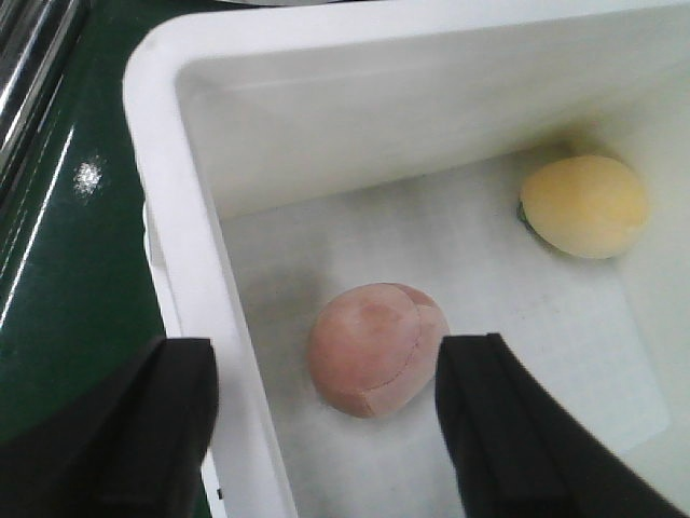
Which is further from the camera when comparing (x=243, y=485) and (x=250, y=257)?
(x=250, y=257)

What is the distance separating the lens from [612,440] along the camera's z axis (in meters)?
0.409

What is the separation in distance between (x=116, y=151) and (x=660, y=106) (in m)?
0.381

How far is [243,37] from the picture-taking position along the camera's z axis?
0.544 feet

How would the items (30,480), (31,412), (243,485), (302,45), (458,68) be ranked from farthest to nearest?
(31,412) → (458,68) → (302,45) → (243,485) → (30,480)

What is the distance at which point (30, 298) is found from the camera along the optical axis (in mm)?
335

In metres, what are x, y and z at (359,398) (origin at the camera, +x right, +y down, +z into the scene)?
(0.018, 0.095, 0.311)

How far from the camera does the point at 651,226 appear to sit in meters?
0.406

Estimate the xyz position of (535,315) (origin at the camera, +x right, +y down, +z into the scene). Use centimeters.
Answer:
(16.1, 6.2, 41.7)

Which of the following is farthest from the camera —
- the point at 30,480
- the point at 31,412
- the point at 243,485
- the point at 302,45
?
the point at 31,412

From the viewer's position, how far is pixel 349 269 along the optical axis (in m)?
0.384

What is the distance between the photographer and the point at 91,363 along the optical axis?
33.4 cm

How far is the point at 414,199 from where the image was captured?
0.410 meters

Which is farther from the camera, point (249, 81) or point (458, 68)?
point (458, 68)

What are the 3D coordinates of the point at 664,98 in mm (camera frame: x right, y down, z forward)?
(228, -94, 363)

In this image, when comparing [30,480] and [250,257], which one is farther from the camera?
[250,257]

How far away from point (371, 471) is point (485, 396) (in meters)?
0.295

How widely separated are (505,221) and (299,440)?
231 mm

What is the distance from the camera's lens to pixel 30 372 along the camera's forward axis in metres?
0.324

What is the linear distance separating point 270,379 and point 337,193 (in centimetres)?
14.0

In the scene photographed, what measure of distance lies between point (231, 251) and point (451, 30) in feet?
0.720

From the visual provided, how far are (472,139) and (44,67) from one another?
1.020 feet

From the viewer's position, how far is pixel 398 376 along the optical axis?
30.8 centimetres
